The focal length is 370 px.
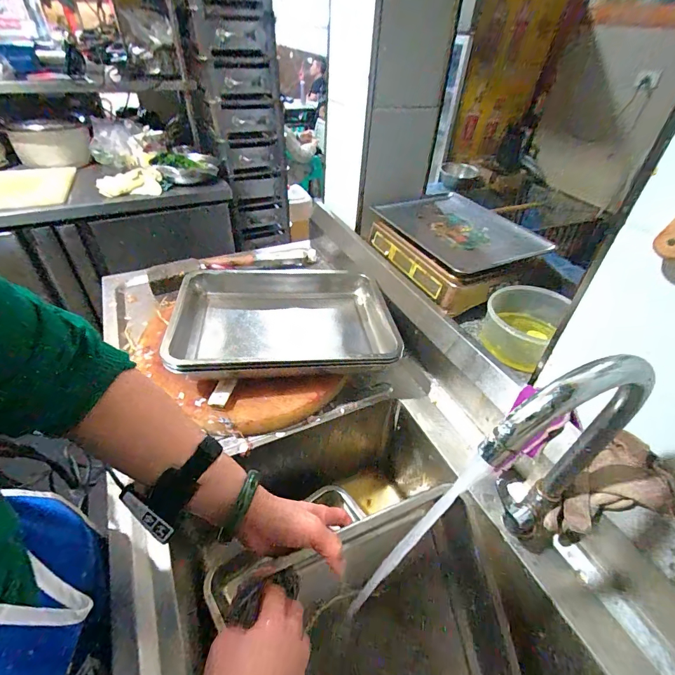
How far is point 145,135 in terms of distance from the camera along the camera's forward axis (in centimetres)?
148.0

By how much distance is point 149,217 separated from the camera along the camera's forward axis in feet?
4.54

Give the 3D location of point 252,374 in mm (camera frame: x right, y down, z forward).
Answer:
(-144, 62, 631)

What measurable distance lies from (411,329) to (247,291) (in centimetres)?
35.6

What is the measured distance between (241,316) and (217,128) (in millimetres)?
1118

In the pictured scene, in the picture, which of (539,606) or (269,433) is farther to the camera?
(269,433)

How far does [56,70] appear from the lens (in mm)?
1393

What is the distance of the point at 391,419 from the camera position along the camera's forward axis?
70.7 cm

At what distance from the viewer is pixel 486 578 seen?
50.8 centimetres

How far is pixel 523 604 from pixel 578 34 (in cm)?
265.9

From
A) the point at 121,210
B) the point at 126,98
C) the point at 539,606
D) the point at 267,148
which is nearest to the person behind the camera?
the point at 539,606

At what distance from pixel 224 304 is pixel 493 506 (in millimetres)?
609

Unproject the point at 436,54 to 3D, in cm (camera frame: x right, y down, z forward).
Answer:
(17.1, -48.5, 64.0)

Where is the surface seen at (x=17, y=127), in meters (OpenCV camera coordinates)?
(-1.275, -0.837, 1.484)

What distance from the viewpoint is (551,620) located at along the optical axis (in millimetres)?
462

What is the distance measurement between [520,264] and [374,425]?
0.40 meters

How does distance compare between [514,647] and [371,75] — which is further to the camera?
[371,75]

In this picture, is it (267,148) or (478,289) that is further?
(267,148)

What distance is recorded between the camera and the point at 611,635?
1.453 feet

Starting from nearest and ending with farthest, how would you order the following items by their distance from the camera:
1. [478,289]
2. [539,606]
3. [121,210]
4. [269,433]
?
[539,606] → [269,433] → [478,289] → [121,210]

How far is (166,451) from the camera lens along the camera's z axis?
1.227ft

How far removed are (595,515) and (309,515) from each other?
13.89 inches

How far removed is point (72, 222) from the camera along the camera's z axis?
4.262ft
